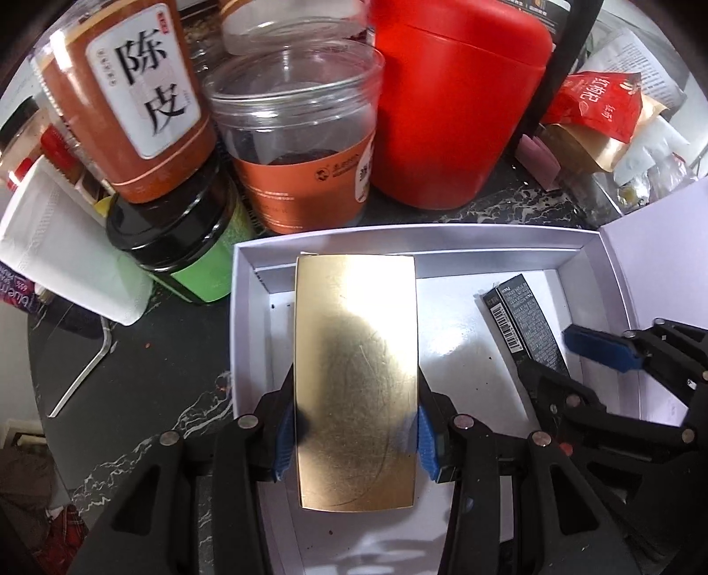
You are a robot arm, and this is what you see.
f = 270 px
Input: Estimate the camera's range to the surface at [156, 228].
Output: 9.2 centimeters
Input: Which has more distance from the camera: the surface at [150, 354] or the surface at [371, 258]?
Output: the surface at [150, 354]
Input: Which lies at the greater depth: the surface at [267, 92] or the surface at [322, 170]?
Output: the surface at [322, 170]
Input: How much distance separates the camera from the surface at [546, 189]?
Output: 19.9 centimeters
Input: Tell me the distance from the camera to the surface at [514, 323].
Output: 13.7 centimeters
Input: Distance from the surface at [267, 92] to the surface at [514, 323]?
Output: 16.6 centimeters
